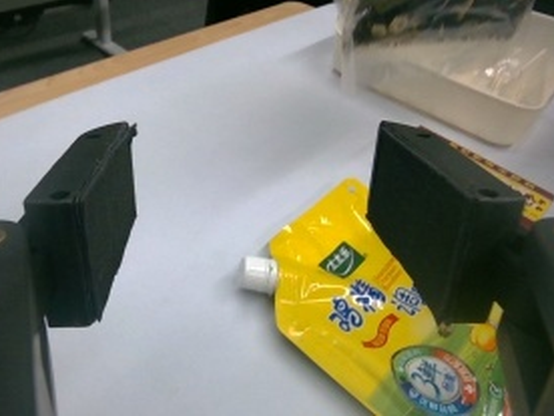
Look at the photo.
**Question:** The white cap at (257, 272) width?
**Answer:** 23 millimeters

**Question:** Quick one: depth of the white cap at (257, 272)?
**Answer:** 261 millimeters

